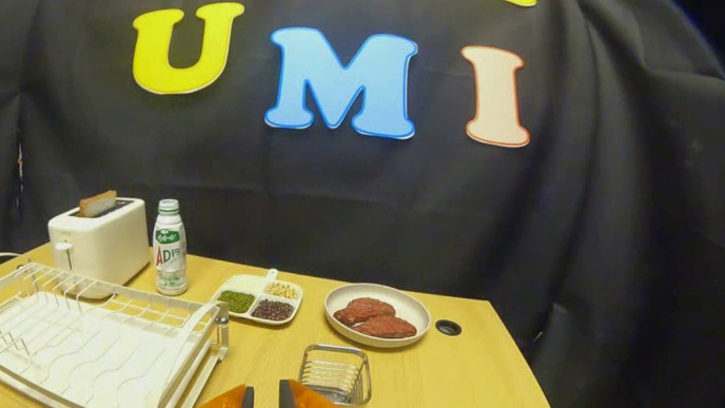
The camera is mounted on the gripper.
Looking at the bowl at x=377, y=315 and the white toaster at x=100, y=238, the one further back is the bowl.
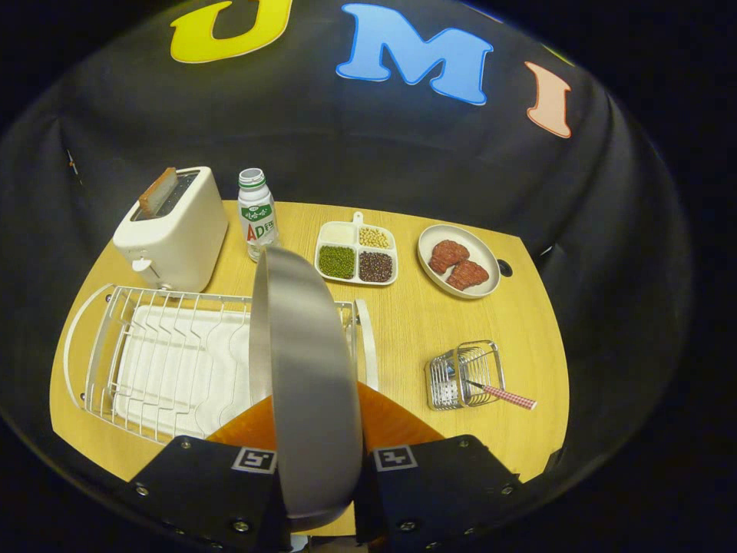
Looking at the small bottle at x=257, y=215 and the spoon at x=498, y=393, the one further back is the small bottle.
